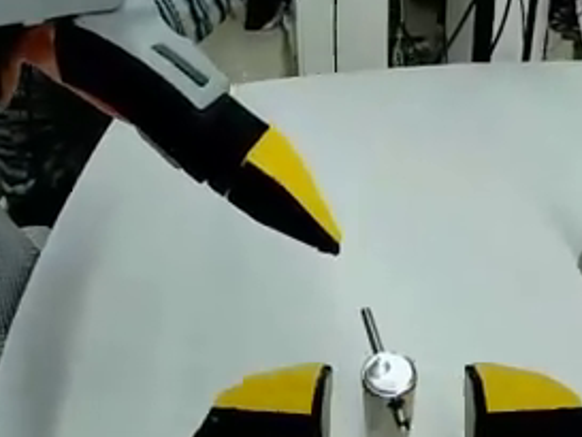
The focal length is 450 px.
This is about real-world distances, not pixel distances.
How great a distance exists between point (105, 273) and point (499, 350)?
202mm

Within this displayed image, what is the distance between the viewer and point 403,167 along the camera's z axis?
289 mm

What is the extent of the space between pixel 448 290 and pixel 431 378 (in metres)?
0.050

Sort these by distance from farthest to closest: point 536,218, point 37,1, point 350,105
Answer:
1. point 350,105
2. point 536,218
3. point 37,1

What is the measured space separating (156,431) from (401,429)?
10.1 cm

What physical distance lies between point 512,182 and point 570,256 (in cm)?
7.3

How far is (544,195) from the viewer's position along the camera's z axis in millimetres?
248

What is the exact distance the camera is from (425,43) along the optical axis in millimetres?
2134

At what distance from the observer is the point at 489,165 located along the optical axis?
0.282 m

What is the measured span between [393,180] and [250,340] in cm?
14.3

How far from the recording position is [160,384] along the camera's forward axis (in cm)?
17.9

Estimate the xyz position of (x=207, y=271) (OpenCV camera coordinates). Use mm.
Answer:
(-43, 28, 231)

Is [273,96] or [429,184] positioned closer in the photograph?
[429,184]

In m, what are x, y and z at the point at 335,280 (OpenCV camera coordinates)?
(0.021, 0.030, 0.217)

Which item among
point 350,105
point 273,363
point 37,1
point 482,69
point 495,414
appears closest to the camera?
point 495,414

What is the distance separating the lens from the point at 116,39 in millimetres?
150

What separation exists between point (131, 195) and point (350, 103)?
20.0 cm

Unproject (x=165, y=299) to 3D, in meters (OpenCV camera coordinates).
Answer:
(-0.063, 0.041, 0.218)

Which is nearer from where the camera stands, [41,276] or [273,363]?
[273,363]

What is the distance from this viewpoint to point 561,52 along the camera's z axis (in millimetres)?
1877

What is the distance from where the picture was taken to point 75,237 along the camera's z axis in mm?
264

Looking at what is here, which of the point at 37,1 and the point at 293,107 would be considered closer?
the point at 37,1

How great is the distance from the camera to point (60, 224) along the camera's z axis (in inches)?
10.92
